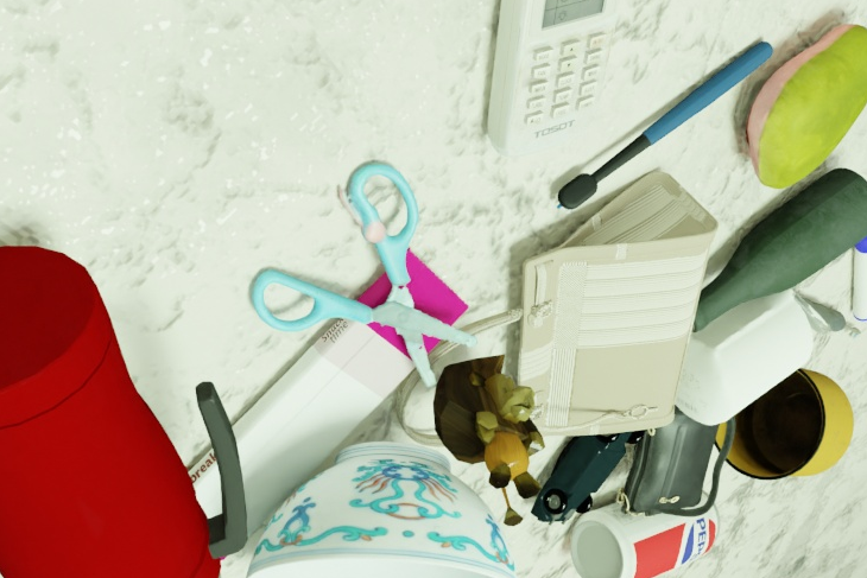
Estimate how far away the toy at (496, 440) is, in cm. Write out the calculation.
Opposite edges: (445, 367), (539, 488)
True size ≈ 8.4 cm
Size in the image = sqrt((539 - 445)^2 + (488 - 367)^2) = 153 px
Focal length ≈ 1090 px
Distance from the camera = focal length * true size / size in the image = 1090 * 8.4 / 153 = 59.8 cm
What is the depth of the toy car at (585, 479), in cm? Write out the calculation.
Opposite edges: (532, 513), (642, 433)
True size ≈ 10.1 cm
Size in the image = sqrt((642 - 532)^2 + (513 - 433)^2) = 136 px
Distance from the camera = focal length * true size / size in the image = 1090 * 10.1 / 136 = 80.9 cm
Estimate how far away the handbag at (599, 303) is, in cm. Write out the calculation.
Opposite edges: (652, 170), (589, 435)
True size ≈ 16.8 cm
Size in the image = sqrt((652 - 589)^2 + (435 - 170)^2) = 272 px
Distance from the camera = focal length * true size / size in the image = 1090 * 16.8 / 272 = 67.3 cm
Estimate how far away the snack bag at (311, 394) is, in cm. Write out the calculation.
Opposite edges: (439, 278), (209, 516)
True size ≈ 17.5 cm
Size in the image = sqrt((439 - 209)^2 + (516 - 278)^2) = 331 px
Distance from the camera = focal length * true size / size in the image = 1090 * 17.5 / 331 = 57.6 cm
